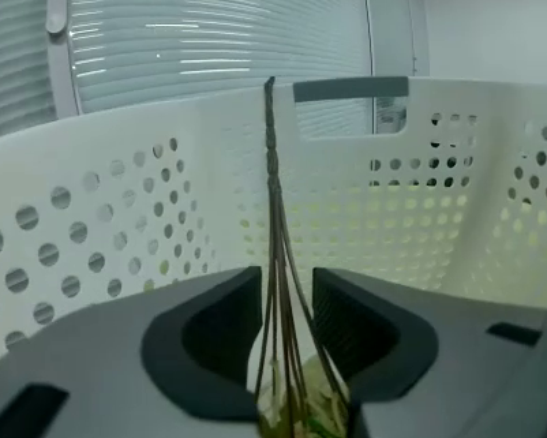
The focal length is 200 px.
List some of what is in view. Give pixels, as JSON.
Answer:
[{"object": "flowers", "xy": [276, 223]}]

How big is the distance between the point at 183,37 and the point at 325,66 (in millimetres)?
482

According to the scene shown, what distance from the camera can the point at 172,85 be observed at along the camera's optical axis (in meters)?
0.312

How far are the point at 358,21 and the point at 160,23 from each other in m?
0.834

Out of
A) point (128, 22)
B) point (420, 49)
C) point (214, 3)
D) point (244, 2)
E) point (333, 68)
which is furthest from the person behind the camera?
point (420, 49)

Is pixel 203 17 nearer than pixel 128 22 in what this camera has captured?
No

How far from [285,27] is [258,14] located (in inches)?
3.88

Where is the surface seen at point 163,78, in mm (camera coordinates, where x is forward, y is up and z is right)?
(295, 245, -210)

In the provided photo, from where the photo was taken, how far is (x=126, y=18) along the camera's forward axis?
20.0 centimetres

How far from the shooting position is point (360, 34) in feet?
2.032

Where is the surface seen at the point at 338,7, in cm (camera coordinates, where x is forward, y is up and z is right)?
(48.3, 77.2, 23.9)

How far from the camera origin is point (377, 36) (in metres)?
0.700

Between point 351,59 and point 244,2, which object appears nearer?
point 244,2

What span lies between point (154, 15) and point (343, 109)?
0.695 m

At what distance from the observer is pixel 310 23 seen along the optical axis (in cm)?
44.3

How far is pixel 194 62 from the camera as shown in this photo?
1.034 feet

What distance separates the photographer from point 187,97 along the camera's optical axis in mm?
342

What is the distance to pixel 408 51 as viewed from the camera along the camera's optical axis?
3.589 ft
